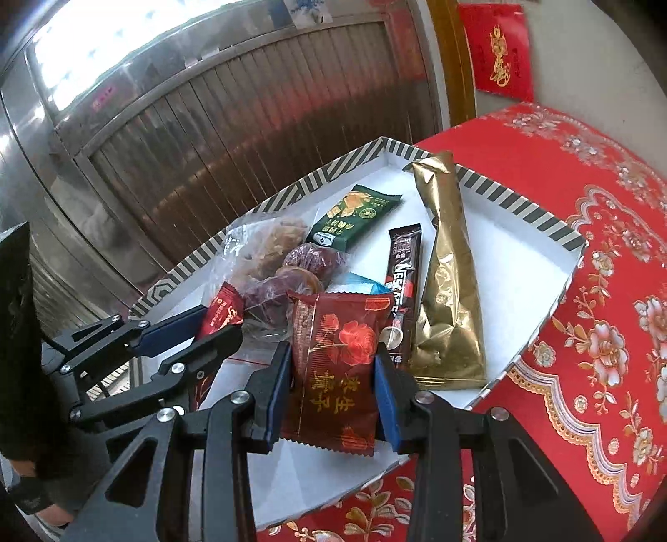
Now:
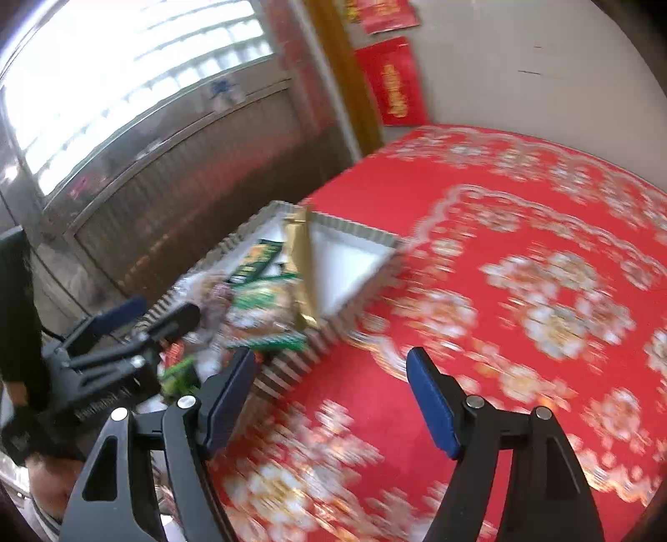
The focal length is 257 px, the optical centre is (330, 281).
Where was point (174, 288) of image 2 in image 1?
[224, 235]
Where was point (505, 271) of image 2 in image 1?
[647, 312]
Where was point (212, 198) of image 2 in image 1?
[277, 127]
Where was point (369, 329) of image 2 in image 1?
[539, 364]
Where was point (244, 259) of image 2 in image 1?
[334, 208]
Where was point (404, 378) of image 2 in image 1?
[568, 437]
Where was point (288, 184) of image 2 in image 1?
[369, 128]
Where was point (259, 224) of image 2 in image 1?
[355, 164]
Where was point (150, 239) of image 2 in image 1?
[190, 167]
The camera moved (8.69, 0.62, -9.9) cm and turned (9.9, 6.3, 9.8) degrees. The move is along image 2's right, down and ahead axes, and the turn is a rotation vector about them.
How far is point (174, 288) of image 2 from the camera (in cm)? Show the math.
Match in image 1: (224, 235)
Lens distortion: too large to triangulate
Estimated depth: about 31.1 cm
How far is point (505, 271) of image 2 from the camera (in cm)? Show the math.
Match in image 1: (647, 312)
Lens distortion: too large to triangulate
Estimated depth: about 20.2 cm
